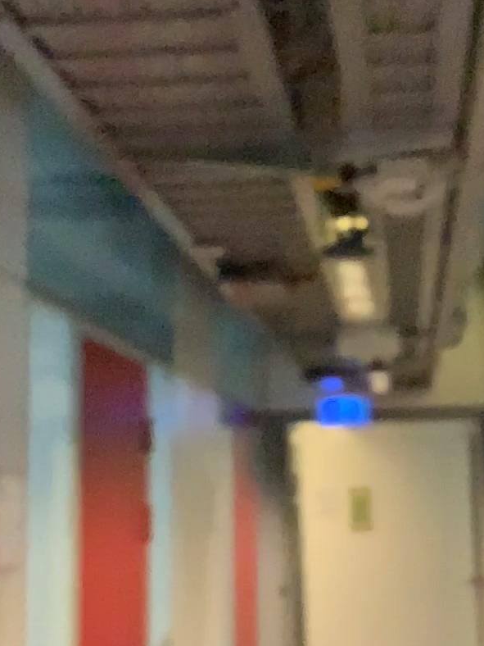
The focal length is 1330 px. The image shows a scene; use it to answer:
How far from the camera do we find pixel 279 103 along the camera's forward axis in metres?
2.39

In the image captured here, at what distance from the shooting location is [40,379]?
333cm

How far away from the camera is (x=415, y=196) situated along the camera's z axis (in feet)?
9.92

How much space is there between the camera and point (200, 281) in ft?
13.5

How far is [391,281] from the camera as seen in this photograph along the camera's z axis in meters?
4.06

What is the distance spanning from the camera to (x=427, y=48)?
206 cm

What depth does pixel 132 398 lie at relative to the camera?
4369mm
